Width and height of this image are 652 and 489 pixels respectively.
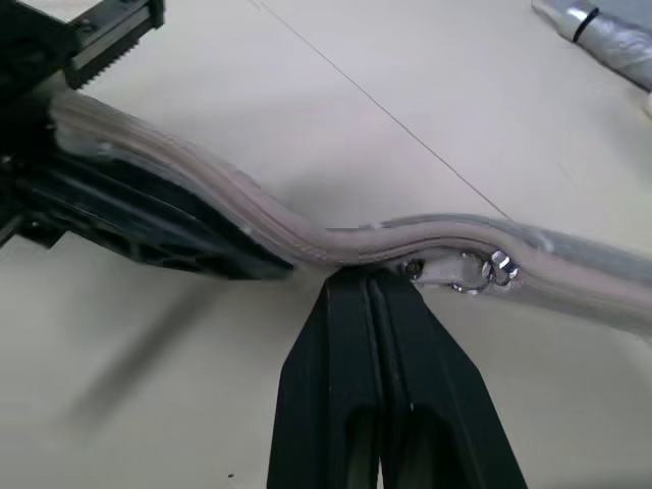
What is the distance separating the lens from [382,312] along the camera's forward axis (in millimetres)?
71

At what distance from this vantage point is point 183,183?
9.6cm

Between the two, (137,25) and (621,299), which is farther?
(137,25)

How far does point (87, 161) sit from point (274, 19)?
0.311 metres

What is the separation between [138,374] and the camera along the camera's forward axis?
0.155m

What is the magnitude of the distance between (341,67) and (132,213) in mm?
278

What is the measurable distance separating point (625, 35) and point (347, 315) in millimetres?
530

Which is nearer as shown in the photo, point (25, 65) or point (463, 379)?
point (463, 379)

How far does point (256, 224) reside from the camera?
3.55 inches

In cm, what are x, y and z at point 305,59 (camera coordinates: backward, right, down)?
(-32.5, -1.3, -15.0)

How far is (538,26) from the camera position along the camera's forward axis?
0.482 meters

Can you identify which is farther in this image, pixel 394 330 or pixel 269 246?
pixel 269 246

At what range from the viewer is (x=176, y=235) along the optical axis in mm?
95

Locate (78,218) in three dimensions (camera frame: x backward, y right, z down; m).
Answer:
(-0.097, -0.059, -0.006)

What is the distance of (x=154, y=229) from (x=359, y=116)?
0.230 metres

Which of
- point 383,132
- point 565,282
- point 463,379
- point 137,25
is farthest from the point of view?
point 383,132

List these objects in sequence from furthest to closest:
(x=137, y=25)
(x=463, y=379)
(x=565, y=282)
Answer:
1. (x=137, y=25)
2. (x=565, y=282)
3. (x=463, y=379)

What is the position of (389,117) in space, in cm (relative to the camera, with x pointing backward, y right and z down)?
(-30.3, 5.2, -9.6)

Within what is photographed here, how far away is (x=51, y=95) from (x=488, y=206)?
0.245 metres

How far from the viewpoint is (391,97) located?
0.320 metres

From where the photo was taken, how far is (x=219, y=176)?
0.305 feet

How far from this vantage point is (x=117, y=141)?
9.7 centimetres

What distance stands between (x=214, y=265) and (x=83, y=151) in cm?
4.3
